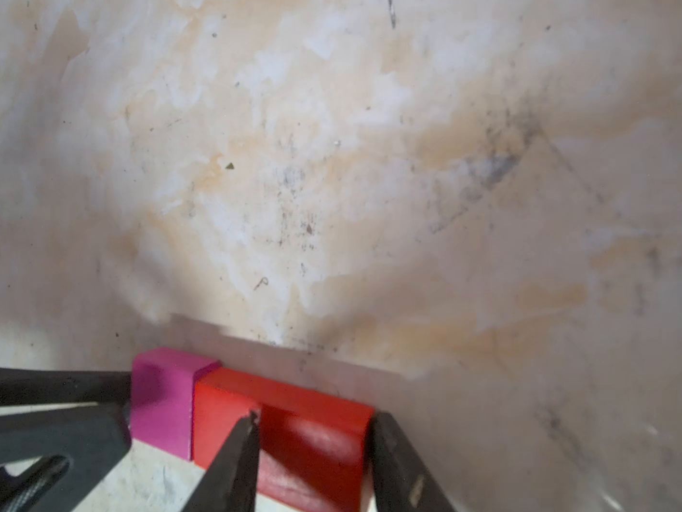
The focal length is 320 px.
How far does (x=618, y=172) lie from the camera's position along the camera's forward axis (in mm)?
83

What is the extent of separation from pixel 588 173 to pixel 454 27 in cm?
5.1

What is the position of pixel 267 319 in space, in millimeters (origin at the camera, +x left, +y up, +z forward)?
(27, -22, 115)

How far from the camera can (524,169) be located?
0.089m

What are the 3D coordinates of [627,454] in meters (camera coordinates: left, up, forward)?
(-0.065, -0.043, 0.082)

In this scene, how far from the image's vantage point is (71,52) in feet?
0.521

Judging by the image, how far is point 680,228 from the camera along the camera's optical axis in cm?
7.9

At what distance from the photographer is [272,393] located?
0.340ft

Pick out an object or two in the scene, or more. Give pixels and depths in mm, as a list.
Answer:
- red block (314, 454): 92 mm

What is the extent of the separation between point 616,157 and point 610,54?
0.023 metres

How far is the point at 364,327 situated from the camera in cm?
10.3

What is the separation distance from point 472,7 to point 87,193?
18.0cm

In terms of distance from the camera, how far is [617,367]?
0.083 m

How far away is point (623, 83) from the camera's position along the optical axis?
8.3 cm

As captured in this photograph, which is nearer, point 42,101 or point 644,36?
point 644,36

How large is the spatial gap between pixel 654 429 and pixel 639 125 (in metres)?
0.064

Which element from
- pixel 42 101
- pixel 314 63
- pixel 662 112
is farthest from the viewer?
pixel 42 101

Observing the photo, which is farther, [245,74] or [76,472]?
[245,74]
